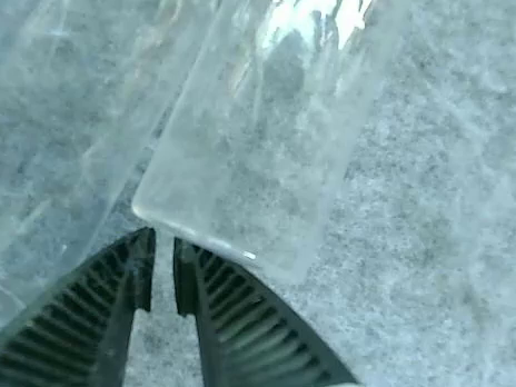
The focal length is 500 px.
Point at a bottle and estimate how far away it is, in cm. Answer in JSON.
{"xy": [245, 172], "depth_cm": 13.5}
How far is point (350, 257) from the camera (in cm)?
14.0
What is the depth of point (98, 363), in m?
0.08
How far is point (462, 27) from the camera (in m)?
0.15
